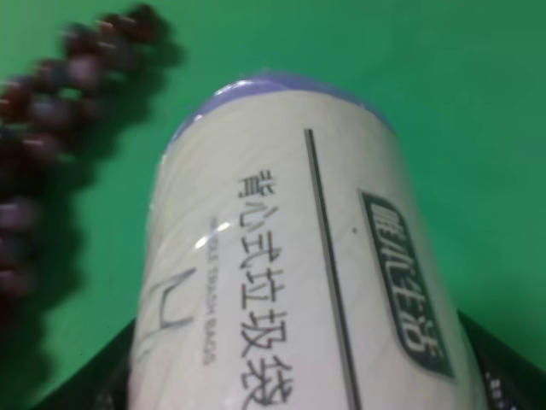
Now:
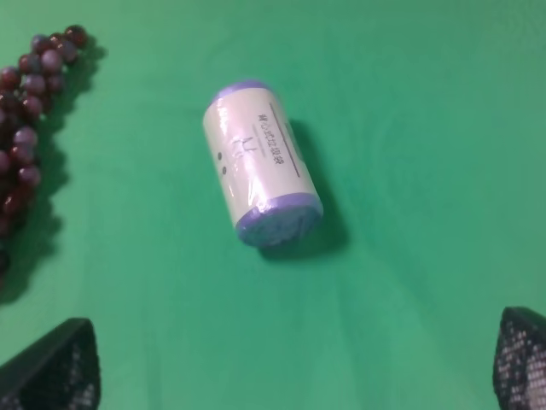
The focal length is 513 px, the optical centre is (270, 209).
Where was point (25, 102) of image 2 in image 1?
[28, 143]
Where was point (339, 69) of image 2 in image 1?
out of view
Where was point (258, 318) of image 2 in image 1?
out of view
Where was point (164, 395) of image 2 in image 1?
out of view
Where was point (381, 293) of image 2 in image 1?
out of view
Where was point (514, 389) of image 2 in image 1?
on the gripper
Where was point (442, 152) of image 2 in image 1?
out of view
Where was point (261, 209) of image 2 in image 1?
out of view
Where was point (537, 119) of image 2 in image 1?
out of view
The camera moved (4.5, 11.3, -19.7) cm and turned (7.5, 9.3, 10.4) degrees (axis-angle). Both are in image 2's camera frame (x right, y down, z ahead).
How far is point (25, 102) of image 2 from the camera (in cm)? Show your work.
Same point in image 1: (28, 143)
Lens distortion: small
Corrected for the turn = (28, 143) rotated by (-7.5, -9.3, -10.4) degrees = (-85, 264)
Disparity in y = 264 - 102 = 162 px
Pixels from centre = 264 - 209 = 55 px
Depth = (focal length * move down - pixels from centre * move ahead) / disparity = (513 * 11.3 - 55 * (-19.7)) / 162 = (5796.9 - (-1083.5)) / 162 = 6880.4 / 162 = 42.5 cm
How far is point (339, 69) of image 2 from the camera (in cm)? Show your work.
Same point in image 1: out of view, so can't triangulate
Depth by eye ≈ 45.9 cm
